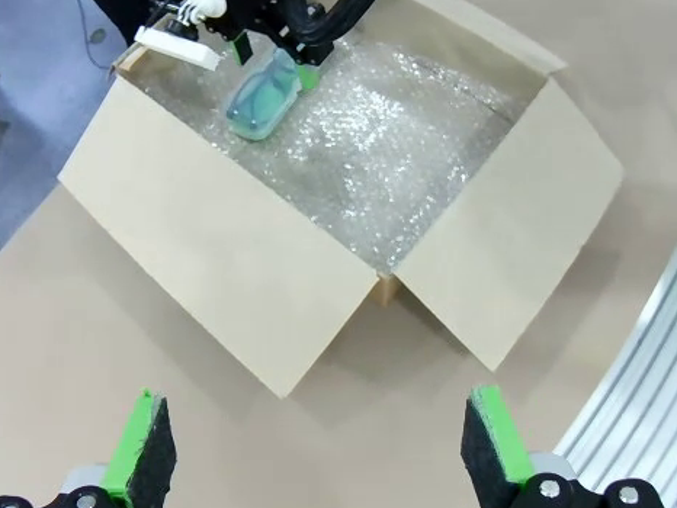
The case at (x=263, y=99) and the box at (x=254, y=280) sit about 0.23 meters from each other.
In the depth comparison of point (x=433, y=473) and the case at (x=263, y=99), the closer one is point (x=433, y=473).
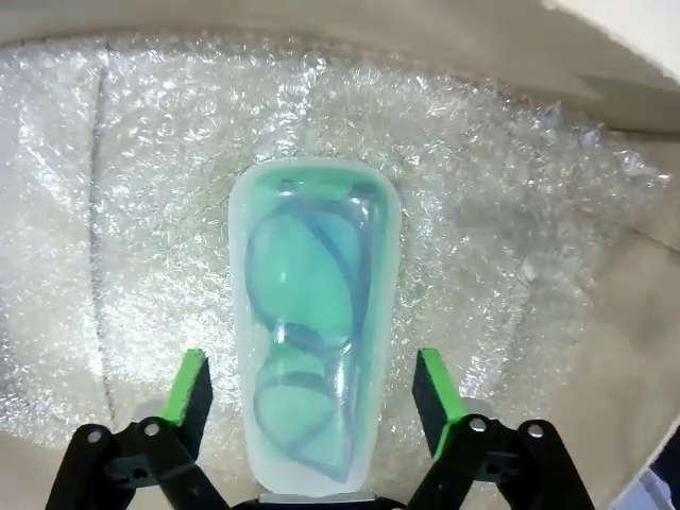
Point (x=279, y=279) and the wrap at (x=129, y=213) sit about 0.08 meters from each other.
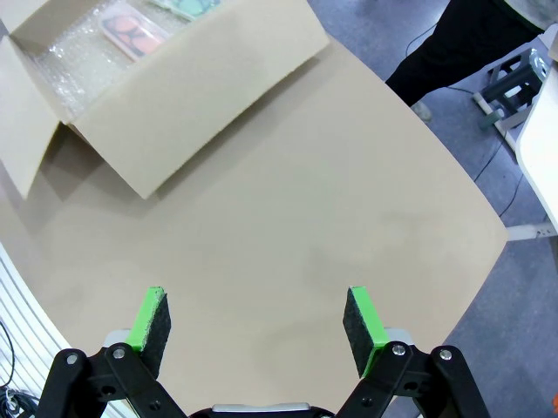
Point (x=267, y=68) and the box at (x=175, y=87) sit about 0.12 meters from each other.
